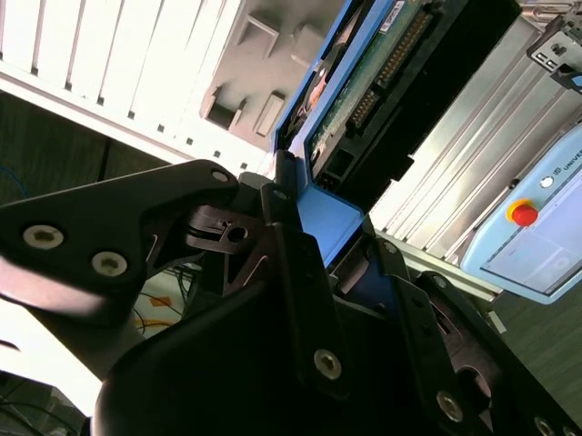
1. Which is the more faraway one, the disk @ (382, 81) or pixel (443, 227)? Answer in a sentence.
It's pixel (443, 227).
2. Taking depth into account, what's the distance between the disk @ (382, 81) and pixel (557, 97) in centimeters? Tell me briefly.
Approximately 47.6 centimetres.
3. how far between pixel (143, 75) and pixel (435, 100)
In centimeters, please. Tell me briefly.
Straight line: 41.9 centimetres.
4. depth of pixel (557, 97)
In centimeters, please. Tell me briefly.
Maybe 45.9 centimetres.
5. am i right that pixel (331, 379) is further from camera than pixel (435, 100)
Reply YES or NO.
NO.
6. Which is the more distant of pixel (401, 128) and pixel (143, 75)? Answer in a sentence.
I'd go with pixel (143, 75).
7. From where this photo was taken, how far away is pixel (241, 193) in centimeters? Tell me briefly.
About 11.9 centimetres from the camera.
8. Distance, pixel (331, 379) to pixel (241, 193) in centimeters? Tell me briefly.
Estimated: 6.9 centimetres.
